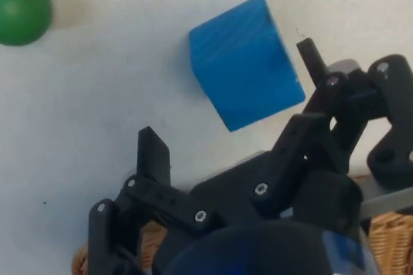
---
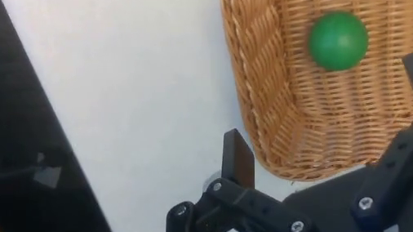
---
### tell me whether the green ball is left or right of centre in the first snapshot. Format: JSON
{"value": "left"}

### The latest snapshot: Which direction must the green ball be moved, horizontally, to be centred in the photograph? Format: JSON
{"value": "left"}

